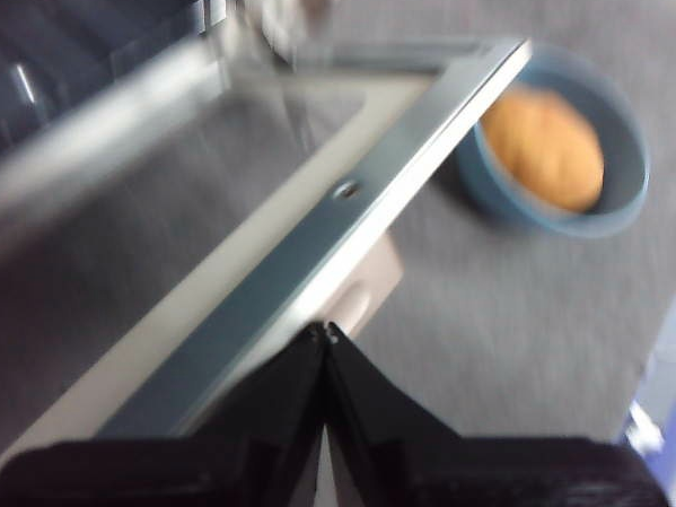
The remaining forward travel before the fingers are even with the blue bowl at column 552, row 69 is 0.261 meters.
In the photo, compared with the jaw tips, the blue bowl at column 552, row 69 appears higher.
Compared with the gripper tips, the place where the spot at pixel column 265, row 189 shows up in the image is higher.
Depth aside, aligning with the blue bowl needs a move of 0.154 meters to the right and 0.055 meters up.
